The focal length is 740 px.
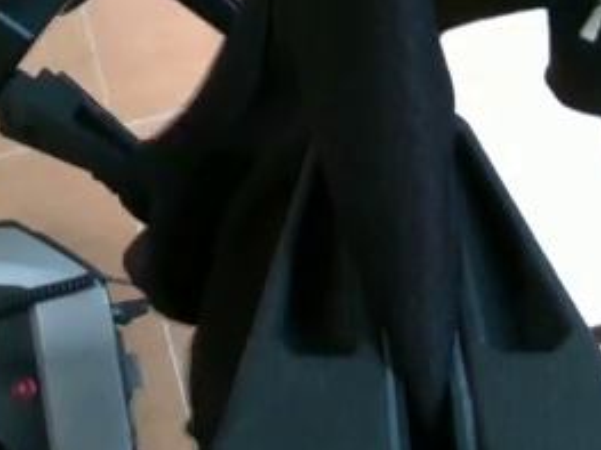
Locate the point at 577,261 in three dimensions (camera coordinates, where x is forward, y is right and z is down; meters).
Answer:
(1.288, 0.483, 0.063)

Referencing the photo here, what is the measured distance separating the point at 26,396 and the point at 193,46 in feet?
2.207

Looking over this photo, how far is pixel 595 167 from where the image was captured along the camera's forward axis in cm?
132.5

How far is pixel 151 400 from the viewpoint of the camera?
1.209m

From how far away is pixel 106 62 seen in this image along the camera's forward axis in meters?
1.320

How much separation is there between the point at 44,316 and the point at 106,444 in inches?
7.29

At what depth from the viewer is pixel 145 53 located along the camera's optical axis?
1333mm

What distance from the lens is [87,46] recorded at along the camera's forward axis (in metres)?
1.322

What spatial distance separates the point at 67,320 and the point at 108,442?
166mm

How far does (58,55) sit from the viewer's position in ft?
4.303

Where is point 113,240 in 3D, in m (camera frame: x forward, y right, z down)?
(1.247, -0.312, 0.024)

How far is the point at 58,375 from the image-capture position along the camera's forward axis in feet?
3.271

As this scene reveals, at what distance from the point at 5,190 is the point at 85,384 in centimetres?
42.1

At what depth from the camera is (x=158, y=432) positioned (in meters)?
1.201

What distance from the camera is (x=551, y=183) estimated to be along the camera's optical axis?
131.1cm

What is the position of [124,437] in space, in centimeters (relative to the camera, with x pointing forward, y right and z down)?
(99.3, -22.8, 27.3)
